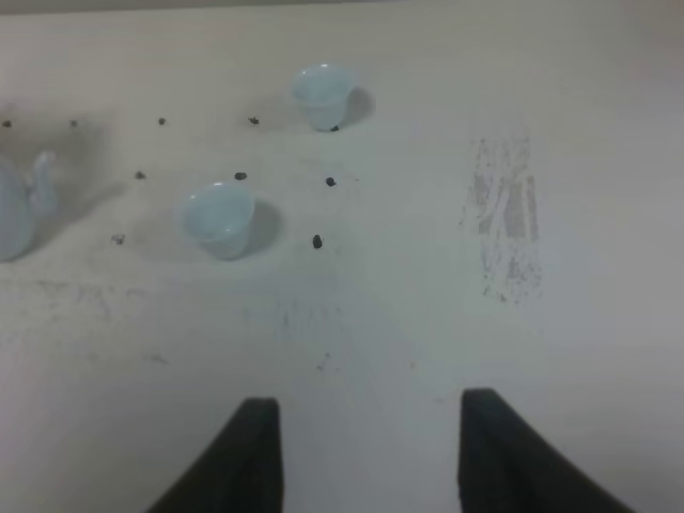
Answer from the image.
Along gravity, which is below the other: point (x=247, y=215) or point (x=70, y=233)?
point (x=70, y=233)

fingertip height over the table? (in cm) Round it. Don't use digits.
twenty-five centimetres

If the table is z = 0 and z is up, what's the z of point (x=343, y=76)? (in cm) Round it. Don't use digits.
four centimetres

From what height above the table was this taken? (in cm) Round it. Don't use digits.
thirty-six centimetres

